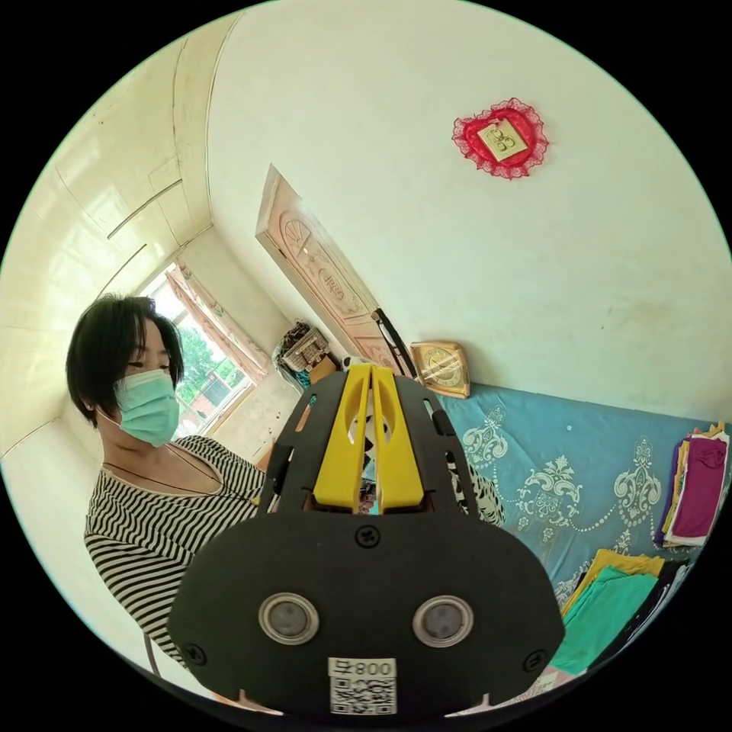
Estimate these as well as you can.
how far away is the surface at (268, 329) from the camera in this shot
334 centimetres
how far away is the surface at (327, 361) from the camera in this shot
304 centimetres
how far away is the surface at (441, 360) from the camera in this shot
133 centimetres
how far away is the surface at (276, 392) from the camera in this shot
349 centimetres
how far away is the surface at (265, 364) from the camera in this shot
329 centimetres
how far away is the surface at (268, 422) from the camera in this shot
348 centimetres
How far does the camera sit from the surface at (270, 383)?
343 centimetres
